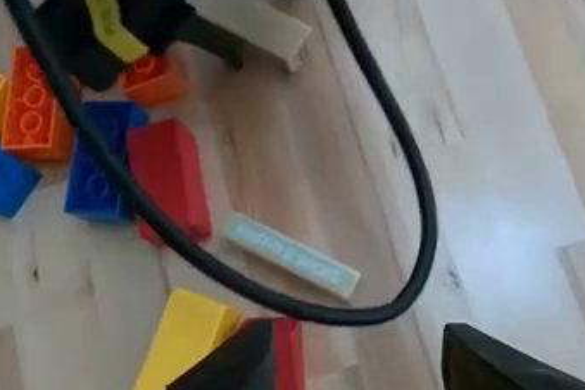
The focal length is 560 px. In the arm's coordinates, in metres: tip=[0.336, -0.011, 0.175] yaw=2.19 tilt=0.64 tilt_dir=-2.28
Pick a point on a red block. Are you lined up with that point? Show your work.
Red block: pixel (164, 157)
Spot straight below the gripper: (390, 376)
Error right in the image ≈ -0.110 m
Error up in the image ≈ 0.108 m
Image right, in the arm's axes = (cos(yaw), sin(yaw)) = (cos(2.19), sin(2.19)) = (-0.580, 0.814)
Image up, in the arm's axes = (-sin(yaw), cos(yaw)) = (-0.814, -0.580)
Move = error right · image right + error up · image up = -0.110 · (-0.580, 0.814) + 0.108 · (-0.814, -0.580) = (-0.024, -0.152) m
New position = tip + move = (0.336, -0.011) + (-0.024, -0.152) = (0.312, -0.163) m
Length of the move = √((-0.024)² + (-0.152)²) = 0.154 m
Lined up (within 0.02 m)? 0.154 ≥ 0.02, so no
